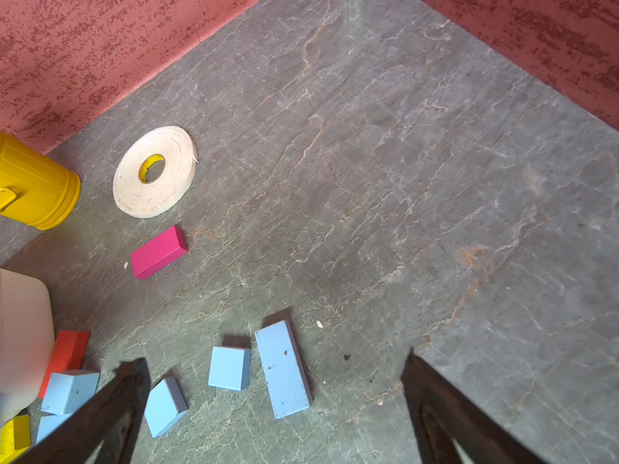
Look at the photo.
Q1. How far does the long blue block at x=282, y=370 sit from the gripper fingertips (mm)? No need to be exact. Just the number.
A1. 120

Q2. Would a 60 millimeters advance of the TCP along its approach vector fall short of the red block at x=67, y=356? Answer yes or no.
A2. yes

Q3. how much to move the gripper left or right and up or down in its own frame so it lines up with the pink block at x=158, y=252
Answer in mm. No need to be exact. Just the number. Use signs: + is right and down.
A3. [-125, 60]

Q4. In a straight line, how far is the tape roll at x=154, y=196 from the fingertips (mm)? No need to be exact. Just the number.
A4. 280

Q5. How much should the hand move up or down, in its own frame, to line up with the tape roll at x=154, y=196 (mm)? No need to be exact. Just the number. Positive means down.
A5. 23

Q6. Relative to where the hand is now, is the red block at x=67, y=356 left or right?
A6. left

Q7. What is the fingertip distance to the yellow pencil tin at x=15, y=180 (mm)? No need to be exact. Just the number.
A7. 389

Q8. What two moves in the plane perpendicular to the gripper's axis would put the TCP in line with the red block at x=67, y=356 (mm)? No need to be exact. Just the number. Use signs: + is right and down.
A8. [-215, 145]

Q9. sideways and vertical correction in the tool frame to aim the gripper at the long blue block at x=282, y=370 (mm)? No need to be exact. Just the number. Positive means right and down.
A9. [6, 95]

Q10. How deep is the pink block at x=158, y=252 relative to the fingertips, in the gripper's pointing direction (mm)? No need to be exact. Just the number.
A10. 177

